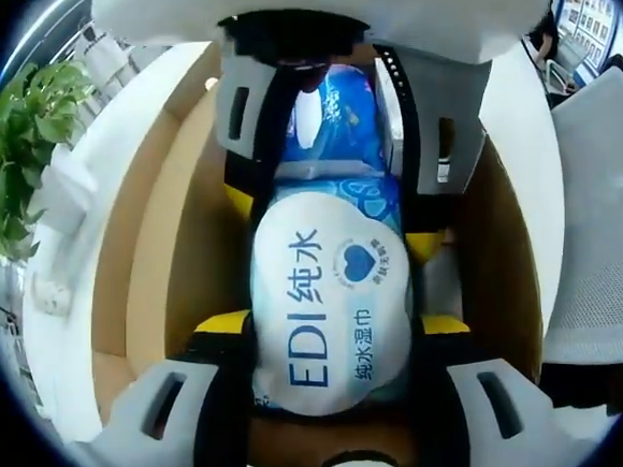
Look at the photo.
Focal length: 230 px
the open brown cardboard shoe box located at x=168, y=260 distance from lens	3.4 in
shallower of the surface at x=479, y=377 and the surface at x=256, y=376	The surface at x=479, y=377
which nearer the surface at x=420, y=95 or the surface at x=219, y=205	The surface at x=420, y=95
